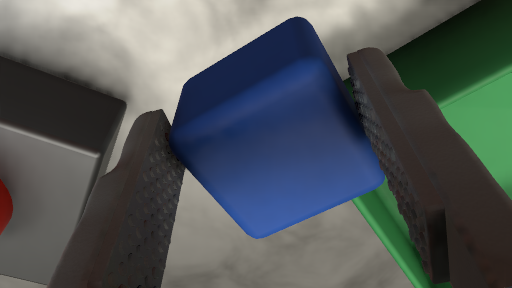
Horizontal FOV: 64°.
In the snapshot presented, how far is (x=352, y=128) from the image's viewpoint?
0.12 metres

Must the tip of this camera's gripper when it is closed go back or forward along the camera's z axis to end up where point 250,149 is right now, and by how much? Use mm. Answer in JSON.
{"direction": "back", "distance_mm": 20}

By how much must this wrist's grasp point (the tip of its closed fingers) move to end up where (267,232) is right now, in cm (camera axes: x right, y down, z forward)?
(0.3, 4.7, 0.1)

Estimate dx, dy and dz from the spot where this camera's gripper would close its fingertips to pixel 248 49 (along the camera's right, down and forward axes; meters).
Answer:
(-0.004, -0.017, -0.003)

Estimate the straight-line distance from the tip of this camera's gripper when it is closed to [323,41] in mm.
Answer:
116

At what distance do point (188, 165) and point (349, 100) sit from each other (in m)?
0.06

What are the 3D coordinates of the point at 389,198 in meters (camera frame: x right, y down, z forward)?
(0.100, 0.041, 0.309)

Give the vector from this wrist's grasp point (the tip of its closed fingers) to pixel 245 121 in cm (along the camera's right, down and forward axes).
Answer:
(-0.4, 0.9, -2.6)

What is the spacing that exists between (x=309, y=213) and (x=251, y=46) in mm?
61

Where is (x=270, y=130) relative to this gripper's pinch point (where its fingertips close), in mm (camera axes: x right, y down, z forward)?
(3, 12, -24)

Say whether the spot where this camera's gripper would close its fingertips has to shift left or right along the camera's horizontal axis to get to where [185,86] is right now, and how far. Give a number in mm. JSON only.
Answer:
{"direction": "left", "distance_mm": 27}

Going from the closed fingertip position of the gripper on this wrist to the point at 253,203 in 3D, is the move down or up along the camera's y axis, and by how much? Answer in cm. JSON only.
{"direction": "down", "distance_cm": 3.6}

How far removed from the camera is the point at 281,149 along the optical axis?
12.5 centimetres

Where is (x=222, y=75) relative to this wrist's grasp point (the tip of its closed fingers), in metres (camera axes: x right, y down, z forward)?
(-0.013, -0.007, -0.008)

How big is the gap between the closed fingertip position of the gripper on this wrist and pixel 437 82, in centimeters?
10.5

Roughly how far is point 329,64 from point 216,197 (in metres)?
0.06

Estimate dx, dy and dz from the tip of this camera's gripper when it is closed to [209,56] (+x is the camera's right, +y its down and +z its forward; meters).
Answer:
(-0.029, -0.037, 0.102)

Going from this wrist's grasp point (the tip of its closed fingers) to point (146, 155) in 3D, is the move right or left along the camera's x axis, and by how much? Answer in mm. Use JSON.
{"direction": "left", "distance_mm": 32}

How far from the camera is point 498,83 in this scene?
0.26m

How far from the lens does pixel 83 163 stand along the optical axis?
215mm
